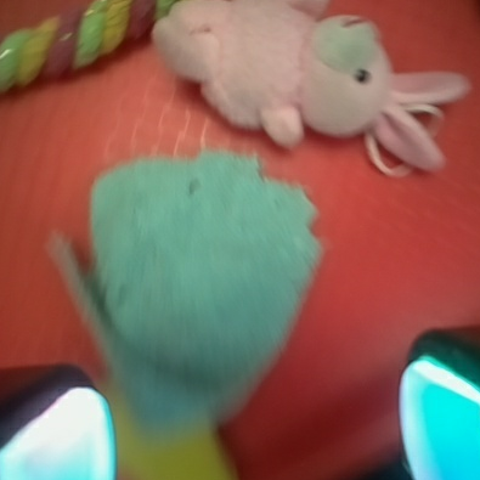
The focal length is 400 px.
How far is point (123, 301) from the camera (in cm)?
13.9
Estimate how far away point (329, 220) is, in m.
0.158
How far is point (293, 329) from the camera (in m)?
0.161
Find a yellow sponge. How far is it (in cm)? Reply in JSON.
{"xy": [180, 473], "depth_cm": 13.5}
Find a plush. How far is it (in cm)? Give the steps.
Location: (280, 69)
Opposite edges: (270, 135), (356, 16)
Size in pixels = √((356 - 270)² + (135 - 16)²) = 147 px
Real size ≈ 4.4 cm
Distance = focal length × real size / size in pixels = 400 × 4.4 / 147 = 12.0 cm
